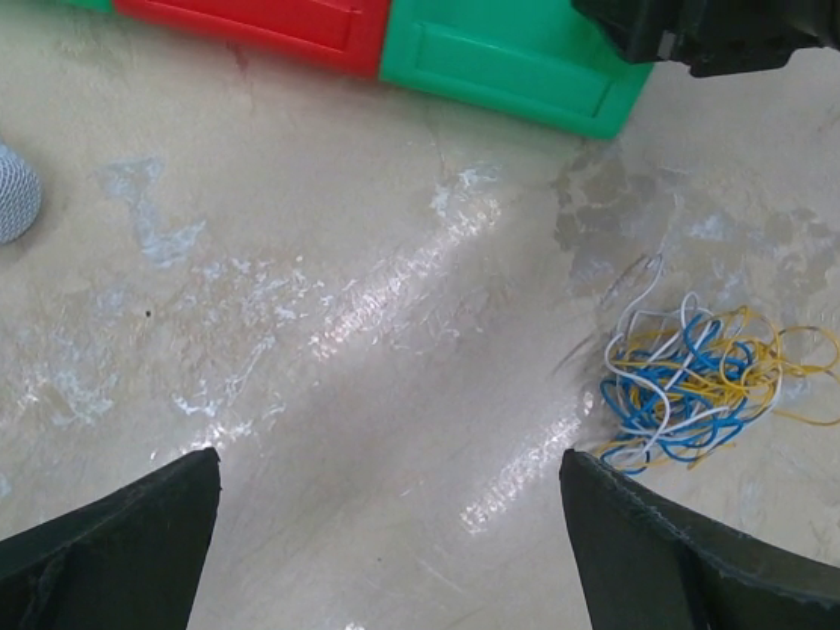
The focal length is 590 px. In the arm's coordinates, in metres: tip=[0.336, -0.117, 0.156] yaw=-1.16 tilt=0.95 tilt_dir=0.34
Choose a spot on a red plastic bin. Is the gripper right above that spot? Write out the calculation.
Red plastic bin: at (339, 33)
Where the gripper would land: (370, 446)
Gap right in the image ≈ -0.017 m
Gap up in the image ≈ 0.181 m
Image right, in the arm's axes = (cos(yaw), sin(yaw)) = (cos(-1.16), sin(-1.16)) = (0.399, -0.917)
Image up, in the arm's axes = (-sin(yaw), cos(yaw)) = (0.917, 0.399)
Move = gap right × image right + gap up × image up = -0.017 × (0.399, -0.917) + 0.181 × (0.917, 0.399) = (0.159, 0.088) m
Target = tip + move = (0.336, -0.117) + (0.159, 0.088) = (0.495, -0.029) m
Length of the move = √(0.159² + 0.088²) = 0.182 m
Lined up (within 0.02 m)? 0.182 ≥ 0.02, so no
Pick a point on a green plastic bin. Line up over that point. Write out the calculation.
Green plastic bin: at (529, 59)
Where the gripper would land: (370, 446)
Gap right in the image ≈ 0.068 m
Gap up in the image ≈ 0.173 m
Image right, in the arm's axes = (cos(yaw), sin(yaw)) = (cos(-1.16), sin(-1.16)) = (0.399, -0.917)
Image up, in the arm's axes = (-sin(yaw), cos(yaw)) = (0.917, 0.399)
Move = gap right × image right + gap up × image up = 0.068 × (0.399, -0.917) + 0.173 × (0.917, 0.399) = (0.186, 0.007) m
Target = tip + move = (0.336, -0.117) + (0.186, 0.007) = (0.522, -0.110) m
Length of the move = √(0.186² + 0.007²) = 0.186 m
Lined up before moving (within 0.02 m)? 0.186 ≥ 0.02, so no
